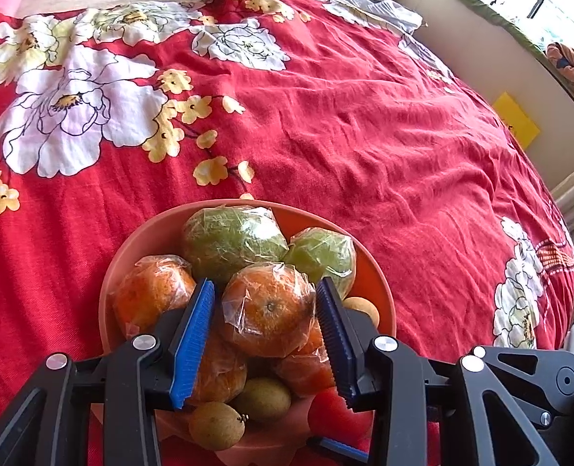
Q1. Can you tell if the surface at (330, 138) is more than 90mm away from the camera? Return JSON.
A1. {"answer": true}

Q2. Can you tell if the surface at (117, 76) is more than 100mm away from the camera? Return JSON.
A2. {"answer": true}

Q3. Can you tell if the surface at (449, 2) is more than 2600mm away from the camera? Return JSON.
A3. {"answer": false}

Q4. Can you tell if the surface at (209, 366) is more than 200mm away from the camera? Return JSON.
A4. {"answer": false}

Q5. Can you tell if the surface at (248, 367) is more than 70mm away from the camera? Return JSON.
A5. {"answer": true}

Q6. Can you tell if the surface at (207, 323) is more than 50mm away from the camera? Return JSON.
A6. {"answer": true}

